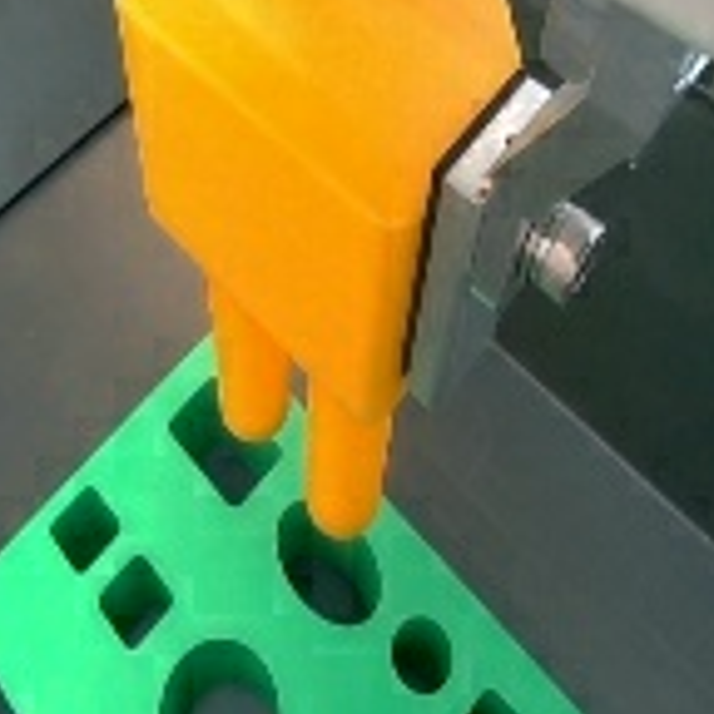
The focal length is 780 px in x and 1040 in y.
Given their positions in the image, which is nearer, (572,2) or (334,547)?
(572,2)

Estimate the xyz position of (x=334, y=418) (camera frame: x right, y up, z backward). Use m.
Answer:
(-0.005, -0.010, -0.165)

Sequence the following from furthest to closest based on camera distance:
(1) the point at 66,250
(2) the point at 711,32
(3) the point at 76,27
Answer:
1. (3) the point at 76,27
2. (1) the point at 66,250
3. (2) the point at 711,32

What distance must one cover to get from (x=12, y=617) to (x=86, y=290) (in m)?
0.188

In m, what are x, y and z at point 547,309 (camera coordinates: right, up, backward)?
(0.102, 0.019, -0.434)

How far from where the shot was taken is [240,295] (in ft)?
0.475

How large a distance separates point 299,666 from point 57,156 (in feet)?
1.093

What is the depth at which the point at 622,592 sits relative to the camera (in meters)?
0.409

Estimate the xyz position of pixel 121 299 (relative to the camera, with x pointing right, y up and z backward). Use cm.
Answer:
(-14.8, 2.7, -47.4)

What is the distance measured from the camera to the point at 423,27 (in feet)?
0.411

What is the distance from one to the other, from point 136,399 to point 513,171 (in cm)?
37.2

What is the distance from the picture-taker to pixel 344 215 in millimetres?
112

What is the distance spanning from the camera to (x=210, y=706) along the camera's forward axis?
36.2 cm

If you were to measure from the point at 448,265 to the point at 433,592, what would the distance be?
0.255 metres

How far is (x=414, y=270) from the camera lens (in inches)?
4.53

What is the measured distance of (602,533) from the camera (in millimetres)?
424

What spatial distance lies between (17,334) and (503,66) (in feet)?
1.345

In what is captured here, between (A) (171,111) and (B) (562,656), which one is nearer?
(A) (171,111)

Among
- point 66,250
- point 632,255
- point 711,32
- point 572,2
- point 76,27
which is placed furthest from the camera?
point 76,27

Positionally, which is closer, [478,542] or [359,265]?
[359,265]

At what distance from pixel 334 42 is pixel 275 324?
0.131 ft

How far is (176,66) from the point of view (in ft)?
0.407

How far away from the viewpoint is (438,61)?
0.121 m
